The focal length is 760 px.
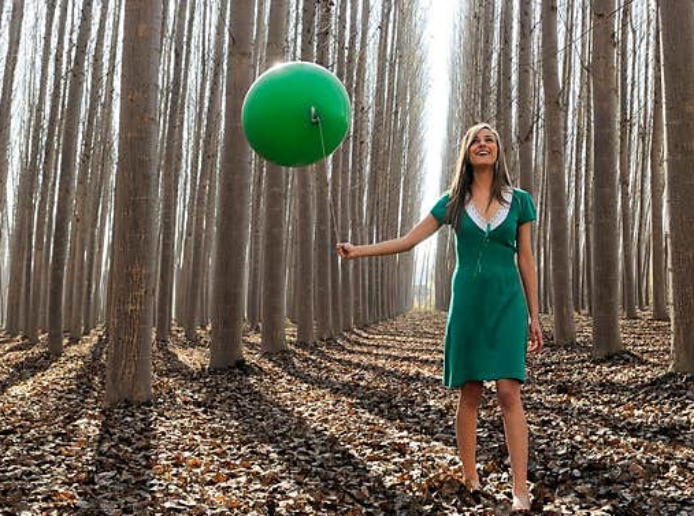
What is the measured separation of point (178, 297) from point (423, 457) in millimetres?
21205

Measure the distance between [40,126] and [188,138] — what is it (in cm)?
351

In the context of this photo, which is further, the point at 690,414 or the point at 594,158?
the point at 594,158

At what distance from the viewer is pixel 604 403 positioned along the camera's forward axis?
20.4 feet

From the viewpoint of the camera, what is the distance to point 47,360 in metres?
11.2

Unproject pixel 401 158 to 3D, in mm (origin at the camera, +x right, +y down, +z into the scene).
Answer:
(2011, -3617, 27574)

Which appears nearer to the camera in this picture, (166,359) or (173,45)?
(166,359)

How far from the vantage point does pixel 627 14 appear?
49.0 feet

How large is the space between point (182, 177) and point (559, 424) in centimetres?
1694

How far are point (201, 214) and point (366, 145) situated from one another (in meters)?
7.16

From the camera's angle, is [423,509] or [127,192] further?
[127,192]

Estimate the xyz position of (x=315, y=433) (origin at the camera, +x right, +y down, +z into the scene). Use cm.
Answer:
(-22, 131, 581)

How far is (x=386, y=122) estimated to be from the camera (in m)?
22.6

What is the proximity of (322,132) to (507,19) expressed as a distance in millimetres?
11548

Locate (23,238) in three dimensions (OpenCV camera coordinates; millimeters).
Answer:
(-6419, -392, 16335)

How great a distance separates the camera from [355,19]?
56.2ft

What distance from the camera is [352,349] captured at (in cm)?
1369

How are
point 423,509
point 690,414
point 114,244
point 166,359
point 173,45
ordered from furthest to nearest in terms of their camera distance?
point 173,45 > point 166,359 > point 114,244 > point 690,414 > point 423,509

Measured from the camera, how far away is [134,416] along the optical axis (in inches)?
252

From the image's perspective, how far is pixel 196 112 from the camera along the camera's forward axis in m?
18.7

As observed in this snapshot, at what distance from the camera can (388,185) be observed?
24.7 m

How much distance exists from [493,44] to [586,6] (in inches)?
89.5

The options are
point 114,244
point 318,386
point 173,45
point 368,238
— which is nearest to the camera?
point 114,244
